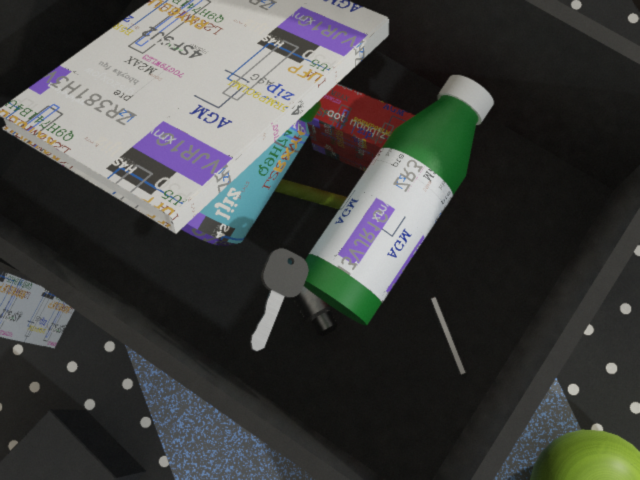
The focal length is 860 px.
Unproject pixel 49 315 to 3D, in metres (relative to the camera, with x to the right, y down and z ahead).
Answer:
(-0.175, 0.049, 0.553)

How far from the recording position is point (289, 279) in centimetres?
45.6

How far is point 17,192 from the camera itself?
606 mm

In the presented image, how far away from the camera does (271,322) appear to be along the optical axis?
1.471 feet

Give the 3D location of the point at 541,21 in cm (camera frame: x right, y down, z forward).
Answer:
(11.3, -11.2, 43.9)

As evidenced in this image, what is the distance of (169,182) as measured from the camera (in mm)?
400

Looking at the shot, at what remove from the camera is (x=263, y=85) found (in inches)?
17.39

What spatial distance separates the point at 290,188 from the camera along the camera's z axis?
58.3 cm

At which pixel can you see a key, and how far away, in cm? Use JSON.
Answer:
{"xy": [280, 287], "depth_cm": 45.3}

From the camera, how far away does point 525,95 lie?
1.732ft

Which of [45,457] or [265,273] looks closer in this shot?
[265,273]

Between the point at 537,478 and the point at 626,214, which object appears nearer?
the point at 626,214

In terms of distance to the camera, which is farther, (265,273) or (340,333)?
(340,333)

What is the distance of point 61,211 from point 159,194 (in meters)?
0.231

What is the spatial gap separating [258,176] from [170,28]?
0.095 m

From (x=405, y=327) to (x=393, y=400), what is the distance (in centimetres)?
4.8

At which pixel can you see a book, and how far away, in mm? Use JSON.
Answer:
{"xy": [190, 95], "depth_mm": 438}

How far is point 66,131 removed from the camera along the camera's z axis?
42.4 centimetres

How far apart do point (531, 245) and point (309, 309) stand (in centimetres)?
15.5
